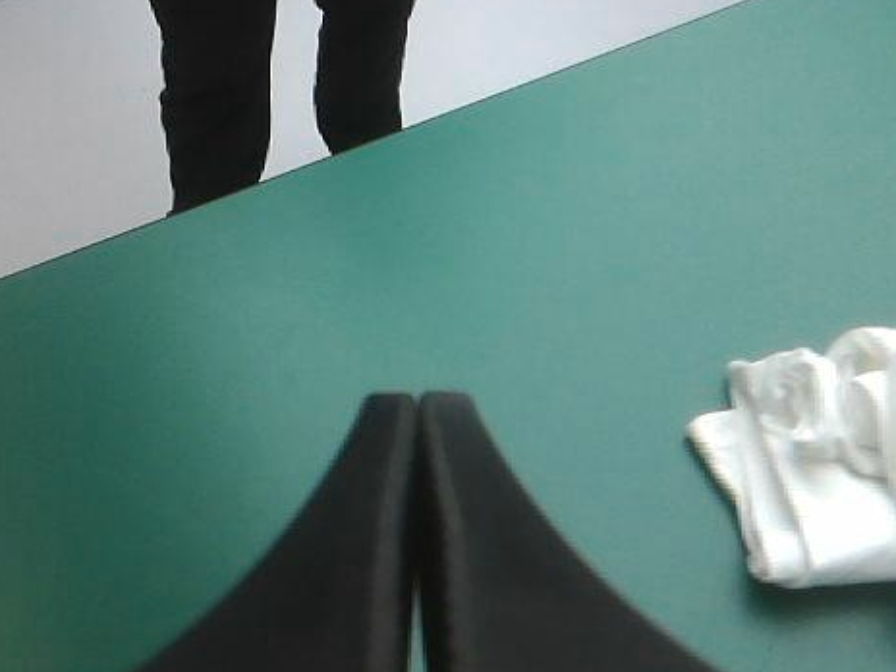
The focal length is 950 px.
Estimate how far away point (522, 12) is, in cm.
199.3
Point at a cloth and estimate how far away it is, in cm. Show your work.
Pixel: (875, 460)
Opposite edges: (864, 329), (864, 582)
Size in pixels = 582 − 329 = 253 px
True size ≈ 14.4 cm
Distance = focal length × true size / size in pixels = 950 × 14.4 / 253 = 54.1 cm
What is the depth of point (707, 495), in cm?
54.7
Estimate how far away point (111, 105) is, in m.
2.034
